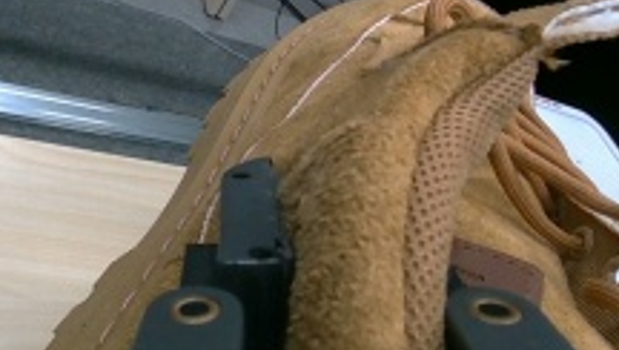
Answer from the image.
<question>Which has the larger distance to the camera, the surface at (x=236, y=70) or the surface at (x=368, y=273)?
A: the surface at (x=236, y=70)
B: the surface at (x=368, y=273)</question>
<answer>A</answer>
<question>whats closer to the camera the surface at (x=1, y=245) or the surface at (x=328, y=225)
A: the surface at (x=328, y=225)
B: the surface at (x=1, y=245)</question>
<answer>A</answer>
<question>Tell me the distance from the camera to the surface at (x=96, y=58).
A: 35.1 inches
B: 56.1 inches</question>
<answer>B</answer>
